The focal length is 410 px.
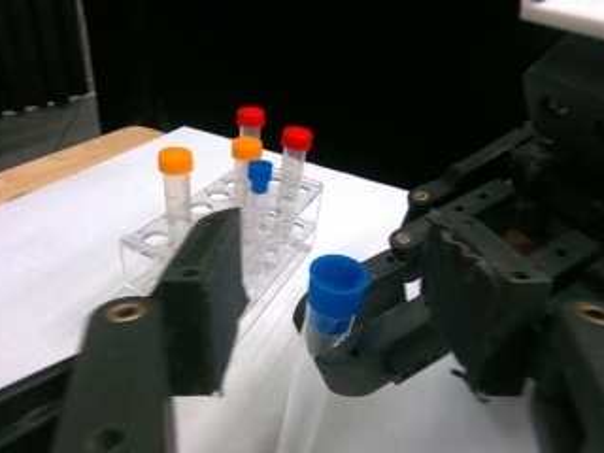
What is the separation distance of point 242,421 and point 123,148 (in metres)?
0.459

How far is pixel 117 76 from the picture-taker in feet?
4.434

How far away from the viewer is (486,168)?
16.6 centimetres

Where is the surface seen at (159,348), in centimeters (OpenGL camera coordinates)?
(-2.2, -1.9, -6.3)

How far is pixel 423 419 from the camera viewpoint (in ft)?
0.843

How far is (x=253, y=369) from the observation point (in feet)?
0.896

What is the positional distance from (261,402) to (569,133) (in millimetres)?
215

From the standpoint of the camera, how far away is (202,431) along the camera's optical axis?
233mm

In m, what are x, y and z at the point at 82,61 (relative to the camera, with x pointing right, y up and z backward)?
(-1.262, 0.948, -2.320)

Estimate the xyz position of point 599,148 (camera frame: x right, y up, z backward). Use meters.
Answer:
(0.096, 0.025, -0.133)

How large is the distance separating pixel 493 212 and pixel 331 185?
35.9cm

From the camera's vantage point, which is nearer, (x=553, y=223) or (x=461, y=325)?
(x=461, y=325)

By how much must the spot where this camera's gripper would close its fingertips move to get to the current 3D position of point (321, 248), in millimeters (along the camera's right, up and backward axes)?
(11, -13, -285)

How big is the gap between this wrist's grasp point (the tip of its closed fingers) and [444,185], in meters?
0.075

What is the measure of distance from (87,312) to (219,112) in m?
1.040

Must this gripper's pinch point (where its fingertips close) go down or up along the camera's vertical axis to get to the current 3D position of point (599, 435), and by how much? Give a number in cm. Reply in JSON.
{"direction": "down", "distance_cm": 1.8}

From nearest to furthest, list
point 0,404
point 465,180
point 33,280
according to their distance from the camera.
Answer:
1. point 0,404
2. point 465,180
3. point 33,280

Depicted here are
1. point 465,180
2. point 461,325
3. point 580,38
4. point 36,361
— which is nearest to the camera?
point 461,325

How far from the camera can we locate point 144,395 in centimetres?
5.4

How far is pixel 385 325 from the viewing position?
123 mm

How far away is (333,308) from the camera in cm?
11.1

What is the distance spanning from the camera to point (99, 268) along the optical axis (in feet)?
1.096

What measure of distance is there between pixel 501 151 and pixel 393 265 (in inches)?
2.69

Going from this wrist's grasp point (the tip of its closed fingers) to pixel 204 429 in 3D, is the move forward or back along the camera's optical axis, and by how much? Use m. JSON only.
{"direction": "forward", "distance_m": 0.120}

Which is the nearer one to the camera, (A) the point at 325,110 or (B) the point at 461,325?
(B) the point at 461,325

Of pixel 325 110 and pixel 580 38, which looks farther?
pixel 325 110

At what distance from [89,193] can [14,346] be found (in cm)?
20.4
